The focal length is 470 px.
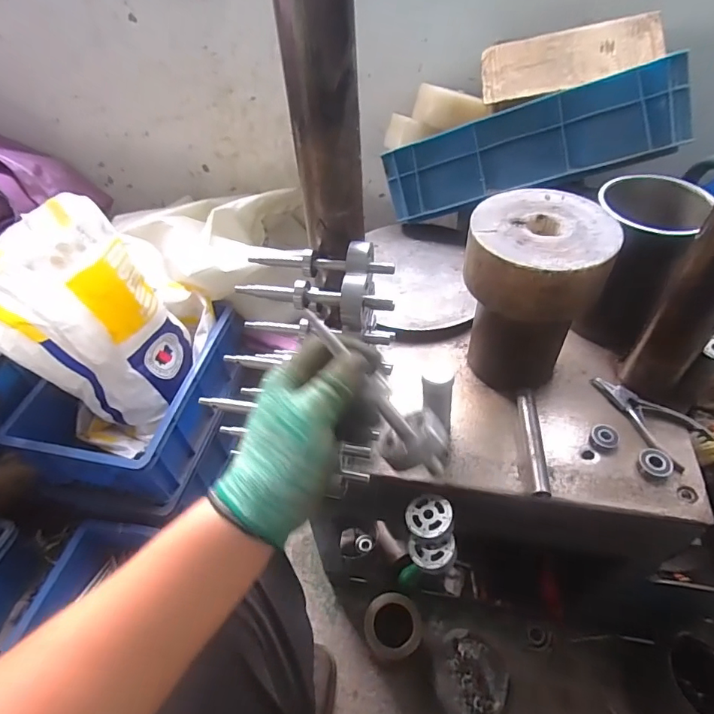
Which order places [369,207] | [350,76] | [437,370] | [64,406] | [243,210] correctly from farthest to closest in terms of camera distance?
[369,207], [243,210], [64,406], [437,370], [350,76]

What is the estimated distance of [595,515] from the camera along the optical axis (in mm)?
801

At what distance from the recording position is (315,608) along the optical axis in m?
0.851

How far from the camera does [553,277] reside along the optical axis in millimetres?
442

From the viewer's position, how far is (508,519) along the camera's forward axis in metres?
0.854

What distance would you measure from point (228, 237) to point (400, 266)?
1.428ft

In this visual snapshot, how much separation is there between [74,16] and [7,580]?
1.056 m

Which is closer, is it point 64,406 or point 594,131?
point 594,131

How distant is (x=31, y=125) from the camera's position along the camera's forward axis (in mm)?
1107

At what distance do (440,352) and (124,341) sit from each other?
52.6cm

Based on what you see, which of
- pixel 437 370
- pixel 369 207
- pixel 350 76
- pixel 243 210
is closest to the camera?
pixel 350 76

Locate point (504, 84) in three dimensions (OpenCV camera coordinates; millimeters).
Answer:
(219, -404, 699)

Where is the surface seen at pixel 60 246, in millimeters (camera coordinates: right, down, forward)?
(-415, -155, 659)

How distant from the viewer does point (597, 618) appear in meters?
0.779

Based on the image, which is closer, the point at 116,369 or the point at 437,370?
the point at 437,370

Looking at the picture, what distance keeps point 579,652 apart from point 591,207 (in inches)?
28.55

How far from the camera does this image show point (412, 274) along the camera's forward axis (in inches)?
29.51

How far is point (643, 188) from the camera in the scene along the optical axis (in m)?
0.624

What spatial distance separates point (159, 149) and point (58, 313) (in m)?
0.577

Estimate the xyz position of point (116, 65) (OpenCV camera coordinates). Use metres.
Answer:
(-0.494, -0.599, 0.970)

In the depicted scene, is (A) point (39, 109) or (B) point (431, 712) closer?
(B) point (431, 712)

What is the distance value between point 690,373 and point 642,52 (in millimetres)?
450

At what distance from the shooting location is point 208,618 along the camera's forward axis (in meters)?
0.318
